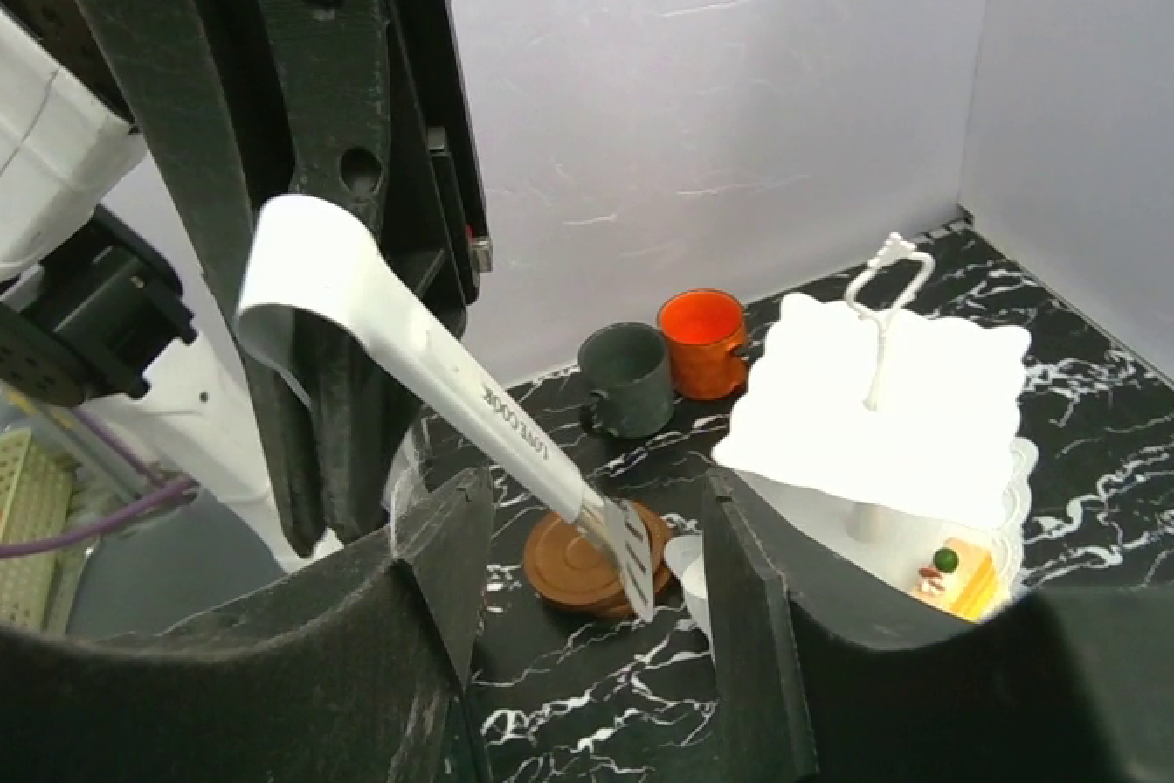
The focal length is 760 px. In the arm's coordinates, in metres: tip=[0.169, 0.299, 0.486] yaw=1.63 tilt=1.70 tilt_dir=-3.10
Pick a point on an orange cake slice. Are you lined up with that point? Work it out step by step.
Orange cake slice: at (959, 575)
Spot straight below the gripper: below the image
Gap right in the image: about 0.156 m
Gap up in the image: about 0.154 m
Image right, in the arm's axes = (cos(yaw), sin(yaw)) = (cos(1.63), sin(1.63)) = (-0.059, 0.998)
Image up, in the arm's axes = (-sin(yaw), cos(yaw)) = (-0.998, -0.059)
Move = gap right * image right + gap up * image up = 0.156 * (-0.059, 0.998) + 0.154 * (-0.998, -0.059) = (-0.163, 0.147) m
New position = tip + move = (0.169, 0.299) + (-0.163, 0.147) = (0.006, 0.446) m
Distance to move = sqrt((-0.163)^2 + 0.147^2) = 0.219 m
Lined up (within 0.02 m)? 0.219 >= 0.02, so no
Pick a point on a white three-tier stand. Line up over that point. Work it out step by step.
White three-tier stand: at (877, 378)
Spot straight below the gripper: below the image
Gap right in the image: about 0.122 m
Gap up in the image: about 0.226 m
Image right, in the arm's axes = (cos(yaw), sin(yaw)) = (cos(1.63), sin(1.63)) = (-0.059, 0.998)
Image up, in the arm's axes = (-sin(yaw), cos(yaw)) = (-0.998, -0.059)
Move = gap right * image right + gap up * image up = 0.122 * (-0.059, 0.998) + 0.226 * (-0.998, -0.059) = (-0.233, 0.108) m
New position = tip + move = (0.169, 0.299) + (-0.233, 0.108) = (-0.064, 0.407) m
Distance to move = sqrt((-0.233)^2 + 0.108^2) = 0.257 m
Lined up already (within 0.02 m)? 0.257 >= 0.02, so no
